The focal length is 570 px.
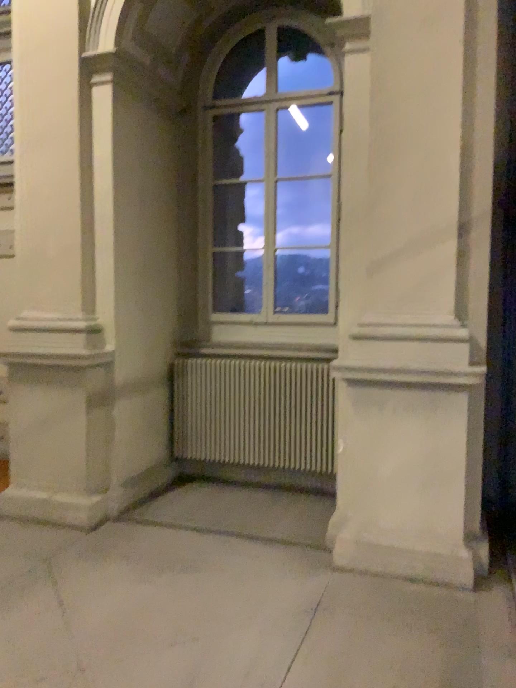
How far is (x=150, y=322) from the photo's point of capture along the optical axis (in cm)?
496

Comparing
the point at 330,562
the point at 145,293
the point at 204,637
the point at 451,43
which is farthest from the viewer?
the point at 145,293

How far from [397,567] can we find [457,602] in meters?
0.38

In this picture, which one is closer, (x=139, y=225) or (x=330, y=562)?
(x=330, y=562)

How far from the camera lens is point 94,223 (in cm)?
436

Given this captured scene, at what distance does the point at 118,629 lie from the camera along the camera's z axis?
2.97 m

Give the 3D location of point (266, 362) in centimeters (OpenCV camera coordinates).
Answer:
(8, 22, 488)

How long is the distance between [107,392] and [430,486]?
2479 millimetres

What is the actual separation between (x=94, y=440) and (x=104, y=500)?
46 centimetres

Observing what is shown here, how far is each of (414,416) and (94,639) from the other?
7.02ft

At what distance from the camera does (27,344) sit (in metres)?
4.29

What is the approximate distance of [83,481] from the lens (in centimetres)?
436

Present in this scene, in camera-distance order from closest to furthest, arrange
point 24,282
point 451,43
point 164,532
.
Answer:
point 451,43
point 164,532
point 24,282

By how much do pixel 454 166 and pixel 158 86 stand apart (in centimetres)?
259

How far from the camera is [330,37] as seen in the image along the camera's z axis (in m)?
3.87

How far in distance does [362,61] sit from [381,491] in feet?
8.92

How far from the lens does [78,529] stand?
13.9ft

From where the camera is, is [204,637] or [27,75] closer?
[204,637]

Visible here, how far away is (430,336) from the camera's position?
3.47m

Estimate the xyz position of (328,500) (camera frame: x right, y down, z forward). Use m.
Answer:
(0.58, 1.33, 4.66)

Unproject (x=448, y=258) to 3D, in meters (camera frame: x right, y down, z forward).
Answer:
(1.18, -0.48, 3.51)

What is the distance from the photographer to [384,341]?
139 inches

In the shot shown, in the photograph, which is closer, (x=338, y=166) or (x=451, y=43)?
(x=451, y=43)
